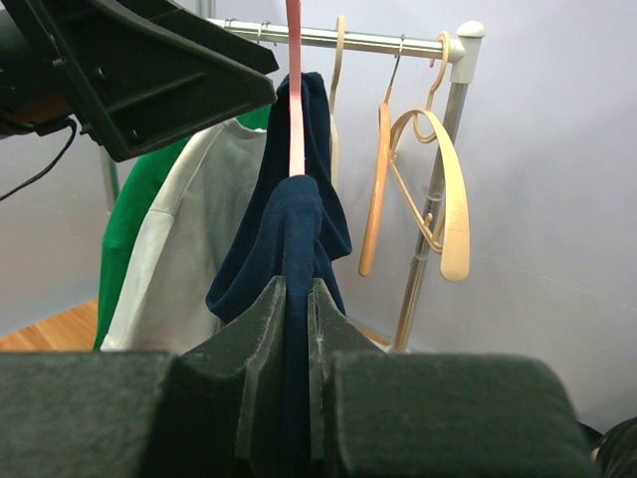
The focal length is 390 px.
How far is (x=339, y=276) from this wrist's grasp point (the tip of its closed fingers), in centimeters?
72.2

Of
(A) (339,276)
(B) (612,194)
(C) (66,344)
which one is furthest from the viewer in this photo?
(A) (339,276)

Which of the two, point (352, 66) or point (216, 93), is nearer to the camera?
point (216, 93)

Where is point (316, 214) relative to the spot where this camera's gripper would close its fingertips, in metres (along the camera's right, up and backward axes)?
(0.007, 0.028, -0.005)

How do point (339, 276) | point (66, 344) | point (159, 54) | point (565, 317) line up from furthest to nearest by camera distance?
point (339, 276) > point (66, 344) > point (565, 317) > point (159, 54)

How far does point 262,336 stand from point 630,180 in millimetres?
627

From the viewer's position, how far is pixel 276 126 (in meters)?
0.251

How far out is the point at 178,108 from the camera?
0.624 feet

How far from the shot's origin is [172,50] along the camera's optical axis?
0.583 feet

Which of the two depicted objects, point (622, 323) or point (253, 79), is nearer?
point (253, 79)

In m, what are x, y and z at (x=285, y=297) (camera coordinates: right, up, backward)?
(-0.010, -0.019, -0.123)

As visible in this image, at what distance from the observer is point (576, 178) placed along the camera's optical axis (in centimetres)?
55.8

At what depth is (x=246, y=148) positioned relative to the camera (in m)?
0.447

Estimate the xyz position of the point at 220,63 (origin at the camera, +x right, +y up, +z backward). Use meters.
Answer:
(-0.045, 0.083, -0.184)

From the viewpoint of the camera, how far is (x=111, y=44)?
0.564 ft

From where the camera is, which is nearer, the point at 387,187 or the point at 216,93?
the point at 216,93

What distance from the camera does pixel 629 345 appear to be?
0.578 m

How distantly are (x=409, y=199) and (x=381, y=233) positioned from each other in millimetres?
282

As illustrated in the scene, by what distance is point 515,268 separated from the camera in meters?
0.645

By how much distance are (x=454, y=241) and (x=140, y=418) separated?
1.117 ft

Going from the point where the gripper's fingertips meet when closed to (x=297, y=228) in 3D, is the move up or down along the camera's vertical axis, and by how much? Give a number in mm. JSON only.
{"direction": "up", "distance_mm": 23}

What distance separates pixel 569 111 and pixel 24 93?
0.623 metres

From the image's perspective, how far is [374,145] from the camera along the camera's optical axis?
0.726m

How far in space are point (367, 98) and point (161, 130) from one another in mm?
576

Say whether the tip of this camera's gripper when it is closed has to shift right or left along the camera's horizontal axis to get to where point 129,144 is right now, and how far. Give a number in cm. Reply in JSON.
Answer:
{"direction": "left", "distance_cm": 8.4}

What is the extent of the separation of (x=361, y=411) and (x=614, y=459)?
609mm

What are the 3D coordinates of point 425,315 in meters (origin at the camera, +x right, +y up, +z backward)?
(0.220, -0.157, -0.774)
